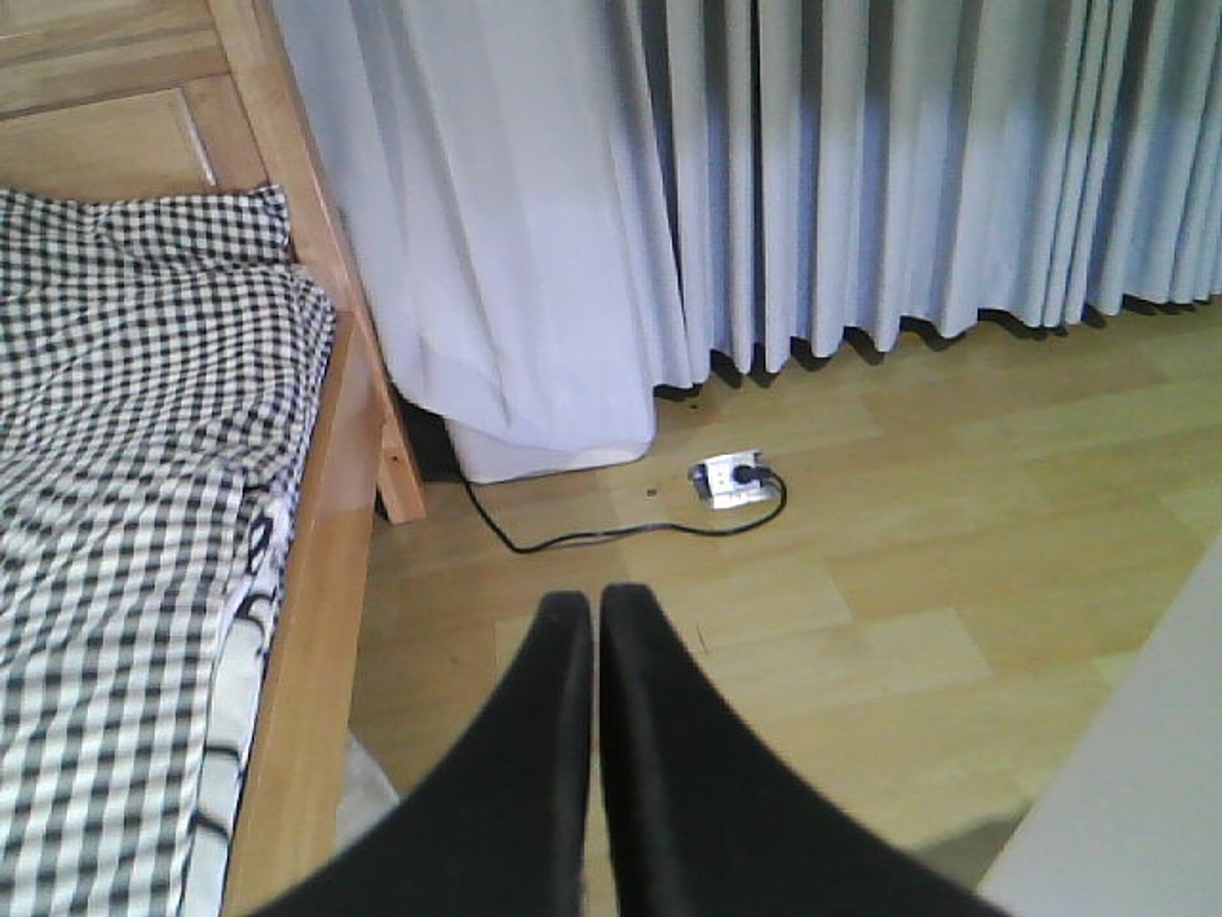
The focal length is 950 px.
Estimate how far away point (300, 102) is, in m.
1.259
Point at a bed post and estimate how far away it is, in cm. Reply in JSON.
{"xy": [337, 272], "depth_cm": 134.3}
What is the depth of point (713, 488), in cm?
155.8
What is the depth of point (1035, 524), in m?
1.415
